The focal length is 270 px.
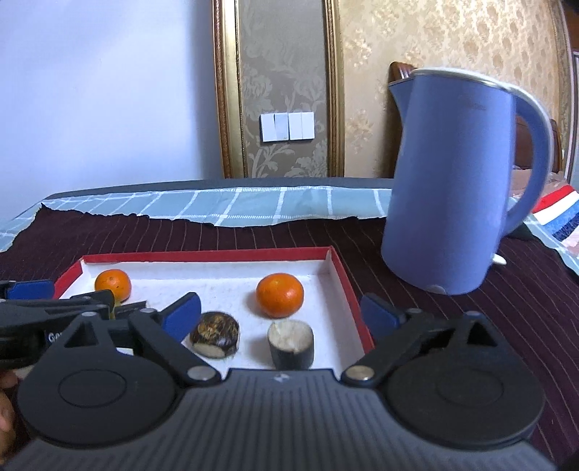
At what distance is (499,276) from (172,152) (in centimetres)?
96.0

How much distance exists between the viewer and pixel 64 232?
0.417 m

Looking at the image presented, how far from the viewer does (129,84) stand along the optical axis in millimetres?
732

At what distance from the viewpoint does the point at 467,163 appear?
0.661ft

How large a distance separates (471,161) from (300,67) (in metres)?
0.721

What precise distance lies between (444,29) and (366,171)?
0.801 m

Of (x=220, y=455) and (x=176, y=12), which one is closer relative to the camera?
(x=220, y=455)

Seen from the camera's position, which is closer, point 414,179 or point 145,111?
point 414,179

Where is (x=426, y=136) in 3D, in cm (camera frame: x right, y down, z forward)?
(14.0, -8.9, 22.2)

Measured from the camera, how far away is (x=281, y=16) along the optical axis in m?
0.662

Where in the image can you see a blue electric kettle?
(460, 181)

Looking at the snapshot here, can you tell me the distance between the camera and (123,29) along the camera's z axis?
2.062ft

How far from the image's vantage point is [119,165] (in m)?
0.846

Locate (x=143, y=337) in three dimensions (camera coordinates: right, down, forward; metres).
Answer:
(-0.042, 0.033, 0.070)

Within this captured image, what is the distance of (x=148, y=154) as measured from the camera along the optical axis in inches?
33.63

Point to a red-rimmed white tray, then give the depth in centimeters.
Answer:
(340, 275), 25.2 centimeters

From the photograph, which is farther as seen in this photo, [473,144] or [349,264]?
[349,264]

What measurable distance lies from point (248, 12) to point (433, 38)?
31.02 inches

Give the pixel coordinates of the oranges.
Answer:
(113, 284)

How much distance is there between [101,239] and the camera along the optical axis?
1.261 feet
